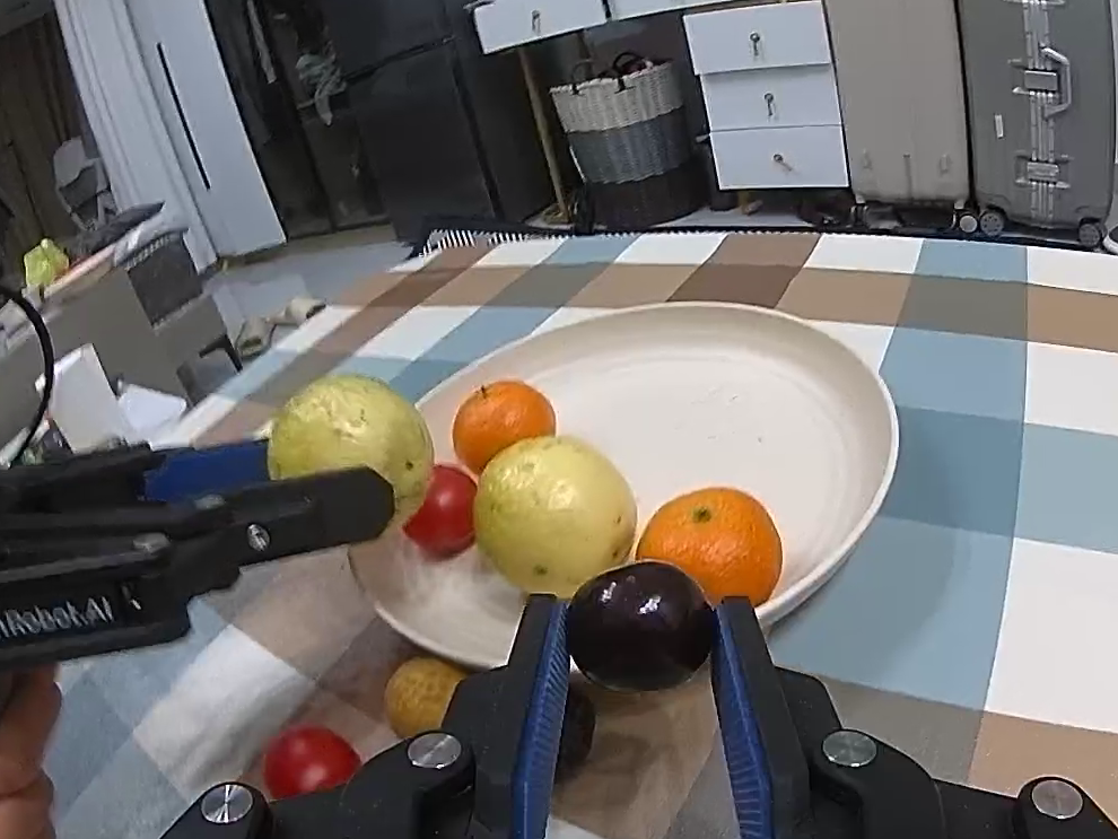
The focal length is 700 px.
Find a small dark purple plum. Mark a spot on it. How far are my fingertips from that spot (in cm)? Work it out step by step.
Where the fingertips would meet: at (642, 643), depth ≈ 12.9 cm
Small dark purple plum: at (642, 626), depth ≈ 11.3 cm
Forward = object depth - fingertip depth = 11.3 - 12.9 = -1.6 cm
Right of the fingertips ≈ 0.0 cm
Down from the fingertips ≈ -0.8 cm
Distance = √(forward² + right² + down²) = √((-1.6)² + 0.0² + (-0.8)²) = 1.8 cm
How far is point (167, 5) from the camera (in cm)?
243.3
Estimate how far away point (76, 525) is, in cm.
10.6
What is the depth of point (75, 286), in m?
1.004
